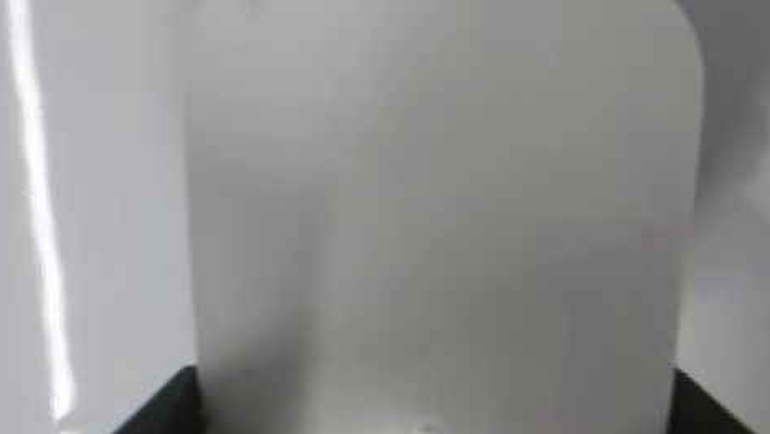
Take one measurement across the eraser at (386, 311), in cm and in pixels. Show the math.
Real size ~ 6.0 cm
Edges: (197, 311), (676, 311)
Apparent size = 676 - 197 = 479 px
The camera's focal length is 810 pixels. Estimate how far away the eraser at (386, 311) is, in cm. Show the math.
Depth = focal length * real size / apparent size = 810 * 6.0 / 479 = 10.1 cm
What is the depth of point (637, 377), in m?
0.101
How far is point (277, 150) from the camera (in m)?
0.097
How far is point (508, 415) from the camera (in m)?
0.104
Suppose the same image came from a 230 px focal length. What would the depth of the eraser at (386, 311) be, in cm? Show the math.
Depth = focal length * real size / apparent size = 230 * 6.0 / 479 = 2.9 cm
